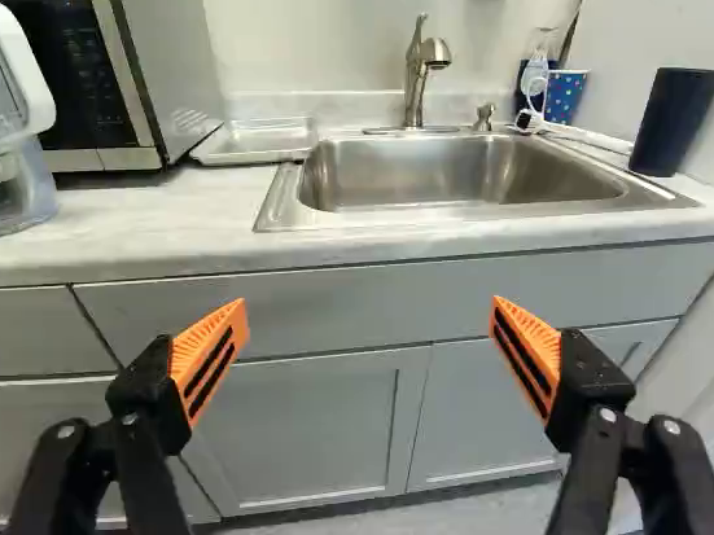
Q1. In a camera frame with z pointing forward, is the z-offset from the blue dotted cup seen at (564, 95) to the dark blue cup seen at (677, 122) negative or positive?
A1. Negative

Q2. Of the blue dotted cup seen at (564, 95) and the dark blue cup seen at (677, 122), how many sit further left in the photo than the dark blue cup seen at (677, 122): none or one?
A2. One

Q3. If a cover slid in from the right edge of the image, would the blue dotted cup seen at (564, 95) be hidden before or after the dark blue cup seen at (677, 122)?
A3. After

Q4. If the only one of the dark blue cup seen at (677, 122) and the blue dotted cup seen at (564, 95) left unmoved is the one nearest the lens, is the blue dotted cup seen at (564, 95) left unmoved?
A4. No

